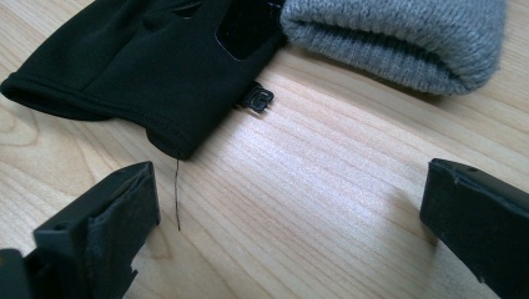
What is the camera-relative position of the small black clip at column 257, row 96, in metres, with the axes x right, y down, z forward?

-0.003, -0.023, 0.117

How is the glove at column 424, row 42 positioned relative to the camera? Give its x, y, z in metres, where the axes are x right, y down, z forward.

0.060, -0.040, 0.100

